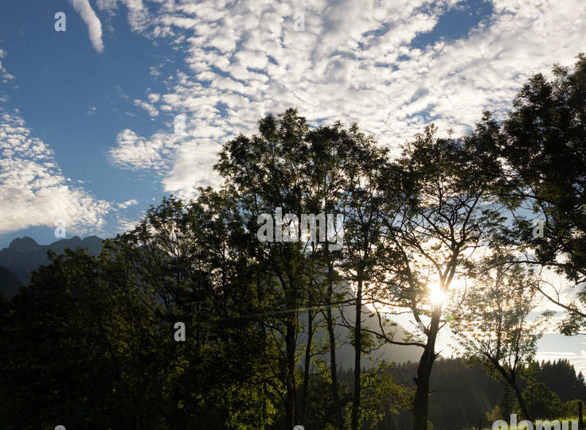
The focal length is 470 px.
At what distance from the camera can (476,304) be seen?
45.1 meters

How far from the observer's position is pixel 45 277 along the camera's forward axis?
43452 mm

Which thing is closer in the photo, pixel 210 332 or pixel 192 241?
pixel 210 332

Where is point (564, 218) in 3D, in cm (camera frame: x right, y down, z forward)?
(1631, 32, 2806)

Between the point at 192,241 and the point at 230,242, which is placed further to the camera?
the point at 192,241

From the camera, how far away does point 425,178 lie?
34553 millimetres

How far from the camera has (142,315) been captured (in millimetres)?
44745

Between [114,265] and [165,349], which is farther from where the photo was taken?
[114,265]

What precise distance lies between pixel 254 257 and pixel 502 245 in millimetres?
17605

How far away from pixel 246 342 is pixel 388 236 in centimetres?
1328

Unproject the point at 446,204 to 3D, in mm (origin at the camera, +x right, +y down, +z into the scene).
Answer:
(11379, -650, 34879)

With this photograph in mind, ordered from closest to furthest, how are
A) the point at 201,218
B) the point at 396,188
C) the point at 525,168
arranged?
the point at 525,168
the point at 396,188
the point at 201,218

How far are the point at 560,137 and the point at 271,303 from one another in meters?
22.6

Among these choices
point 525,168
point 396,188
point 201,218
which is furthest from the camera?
point 201,218

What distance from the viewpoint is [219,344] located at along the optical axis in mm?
36279

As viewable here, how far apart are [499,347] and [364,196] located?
1122 inches

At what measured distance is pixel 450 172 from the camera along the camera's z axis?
32.7 m

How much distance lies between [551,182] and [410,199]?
31.8 feet

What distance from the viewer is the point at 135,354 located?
1656 inches

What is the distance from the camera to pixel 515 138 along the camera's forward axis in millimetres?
29298

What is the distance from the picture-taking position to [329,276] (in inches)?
1332

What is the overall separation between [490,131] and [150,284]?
113ft

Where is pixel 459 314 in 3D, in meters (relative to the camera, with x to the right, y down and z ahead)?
(16.13, 9.77, 44.45)
